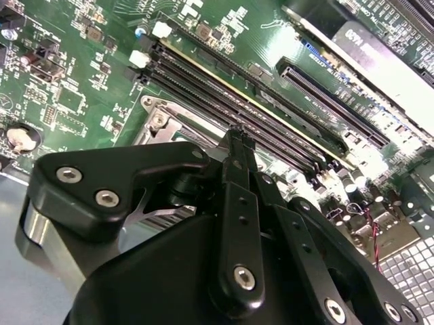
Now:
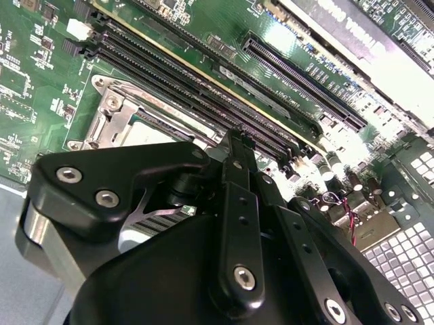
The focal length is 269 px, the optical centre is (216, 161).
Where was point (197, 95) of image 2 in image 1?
[235, 114]
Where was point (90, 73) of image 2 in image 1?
[140, 94]
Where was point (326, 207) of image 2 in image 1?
[348, 217]
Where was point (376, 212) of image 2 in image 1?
[395, 222]
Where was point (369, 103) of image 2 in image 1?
[391, 122]
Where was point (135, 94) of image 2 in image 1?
[179, 112]
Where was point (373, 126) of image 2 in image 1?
[394, 143]
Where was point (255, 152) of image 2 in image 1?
[284, 164]
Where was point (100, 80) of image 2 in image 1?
[148, 100]
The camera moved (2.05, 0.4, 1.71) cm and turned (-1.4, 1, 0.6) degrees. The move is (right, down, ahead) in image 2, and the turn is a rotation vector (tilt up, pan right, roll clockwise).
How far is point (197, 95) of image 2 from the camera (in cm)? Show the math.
Match in image 1: (235, 114)
Lens distortion: small
Corrected for the turn = (235, 114) rotated by (1.4, -1, -0.6) degrees = (230, 107)
Shift in x = 230 - 197 = 33 px
Pixels from centre = 230 - 216 = 14 px
Depth = (focal length * move right - pixels from centre * move ahead) / shift = (269 * 2.05 - 14 * 1.71) / 33 = (551.45 - 23.94) / 33 = 527.51 / 33 = 16.0 cm
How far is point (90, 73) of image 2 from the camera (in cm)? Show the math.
Match in image 1: (140, 94)
Lens distortion: small
Corrected for the turn = (140, 94) rotated by (1.4, -1, -0.6) degrees = (134, 87)
Shift in x = 134 - 90 = 44 px
Pixels from centre = 134 - 216 = -82 px
Depth = (focal length * move right - pixels from centre * move ahead) / shift = (269 * 2.05 - (-82) * 1.71) / 44 = (551.45 - (-140.22)) / 44 = 691.67 / 44 = 15.7 cm
